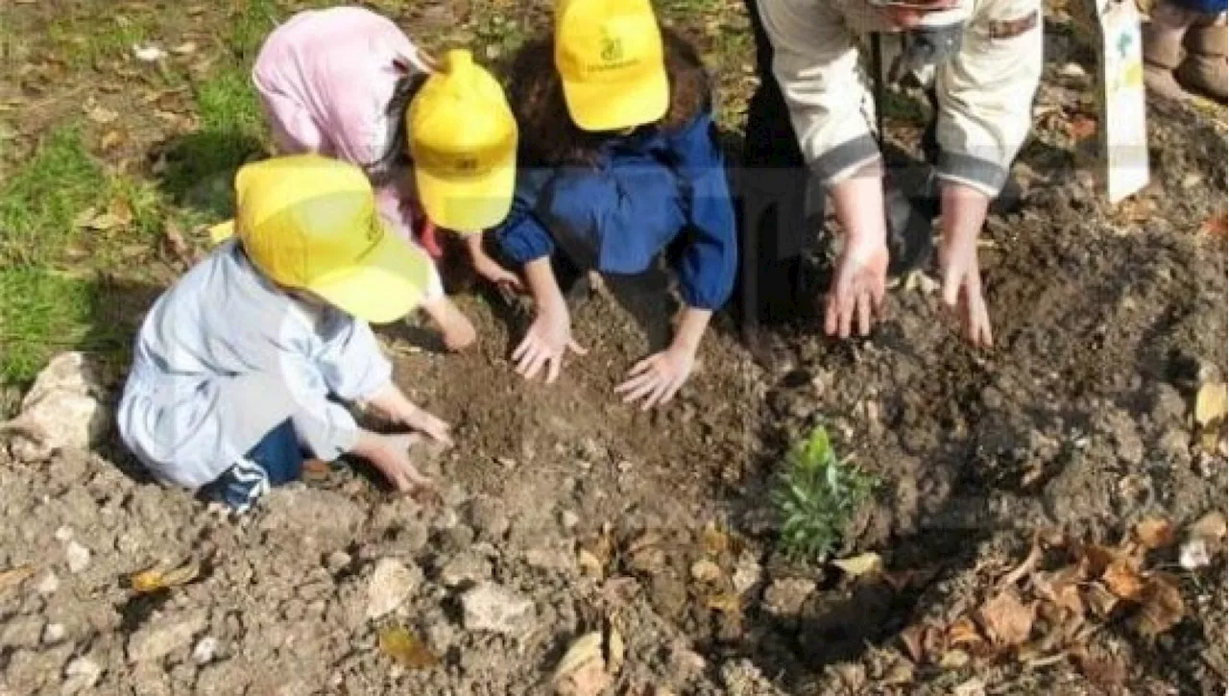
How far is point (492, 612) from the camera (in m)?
2.891
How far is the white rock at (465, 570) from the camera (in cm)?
300.8
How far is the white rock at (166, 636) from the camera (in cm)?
284.2
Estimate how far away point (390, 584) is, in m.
2.961
